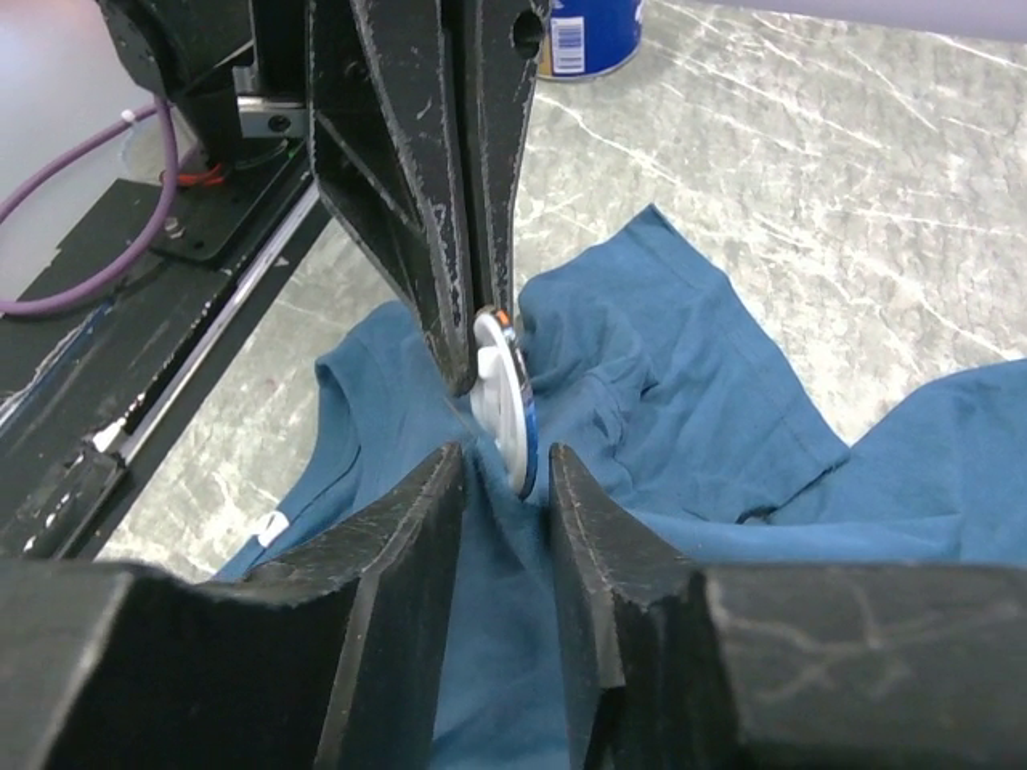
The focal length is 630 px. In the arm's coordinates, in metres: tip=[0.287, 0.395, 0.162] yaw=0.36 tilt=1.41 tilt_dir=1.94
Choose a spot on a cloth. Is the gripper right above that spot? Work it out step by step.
Cloth: pixel (658, 377)
Where the gripper would land: (503, 459)
Offset right in the picture ≈ 0.064 m
Offset up in the picture ≈ 0.104 m
Picture right, in the arm's axes = (cos(yaw), sin(yaw)) = (cos(0.36), sin(0.36)) = (0.936, 0.352)
Picture up, in the arm's axes = (-sin(yaw), cos(yaw)) = (-0.352, 0.936)
Move = offset right × picture right + offset up × picture up = 0.064 × (0.936, 0.352) + 0.104 × (-0.352, 0.936) = (0.023, 0.120) m
Target = tip + move = (0.287, 0.395) + (0.023, 0.120) = (0.310, 0.515) m
Length of the move = √(0.023² + 0.120²) = 0.122 m
Lined up (within 0.02 m)? 0.122 ≥ 0.02, so no
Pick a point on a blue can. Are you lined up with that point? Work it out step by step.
Blue can: pixel (594, 36)
Where the gripper would land: (503, 459)
Offset right in the picture ≈ 0.043 m
Offset up in the picture ≈ 0.359 m
Picture right, in the arm's axes = (cos(yaw), sin(yaw)) = (cos(0.36), sin(0.36)) = (0.936, 0.352)
Picture up, in the arm's axes = (-sin(yaw), cos(yaw)) = (-0.352, 0.936)
Move = offset right × picture right + offset up × picture up = 0.043 × (0.936, 0.352) + 0.359 × (-0.352, 0.936) = (-0.086, 0.351) m
Target = tip + move = (0.287, 0.395) + (-0.086, 0.351) = (0.201, 0.746) m
Length of the move = √((-0.086)² + 0.351²) = 0.361 m
Lined up (within 0.02 m)? 0.361 ≥ 0.02, so no
